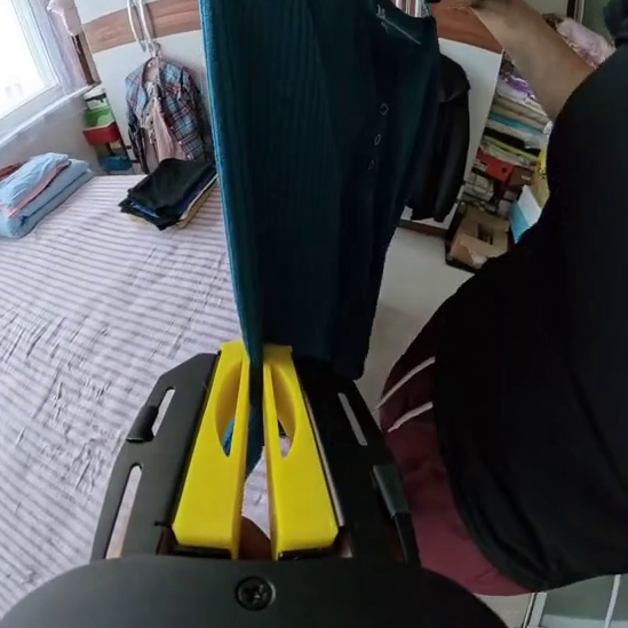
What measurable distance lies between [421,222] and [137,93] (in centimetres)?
260.9

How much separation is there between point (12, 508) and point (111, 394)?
0.614 meters

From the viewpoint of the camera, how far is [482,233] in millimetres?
2533

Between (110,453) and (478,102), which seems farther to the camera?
(478,102)

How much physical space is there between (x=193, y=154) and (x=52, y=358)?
1.969 meters

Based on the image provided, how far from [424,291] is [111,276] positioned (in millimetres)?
2085

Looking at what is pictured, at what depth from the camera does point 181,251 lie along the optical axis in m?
1.462

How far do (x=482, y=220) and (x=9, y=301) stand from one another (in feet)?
11.309

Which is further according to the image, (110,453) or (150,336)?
(150,336)

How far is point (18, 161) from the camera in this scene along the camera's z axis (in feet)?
5.753

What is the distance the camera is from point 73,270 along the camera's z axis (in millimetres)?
1357

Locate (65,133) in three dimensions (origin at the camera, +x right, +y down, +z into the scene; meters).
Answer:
(-2.216, -1.819, 2.191)

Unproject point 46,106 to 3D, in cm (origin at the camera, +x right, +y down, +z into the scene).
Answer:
(-236.8, -209.7, 200.0)

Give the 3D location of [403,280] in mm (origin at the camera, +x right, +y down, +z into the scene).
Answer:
(676, -253, 2429)

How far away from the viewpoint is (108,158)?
2.695m

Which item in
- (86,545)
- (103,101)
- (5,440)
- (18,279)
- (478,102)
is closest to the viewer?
(86,545)

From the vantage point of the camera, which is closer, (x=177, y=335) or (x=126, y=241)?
(x=177, y=335)

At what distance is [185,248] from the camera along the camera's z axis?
1.474 meters

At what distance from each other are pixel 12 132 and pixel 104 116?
0.944m

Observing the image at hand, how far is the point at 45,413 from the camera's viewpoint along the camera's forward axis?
911mm

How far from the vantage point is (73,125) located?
2.255m

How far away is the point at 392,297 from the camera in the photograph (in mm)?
2300

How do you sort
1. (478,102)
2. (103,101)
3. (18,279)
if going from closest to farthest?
1. (18,279)
2. (478,102)
3. (103,101)
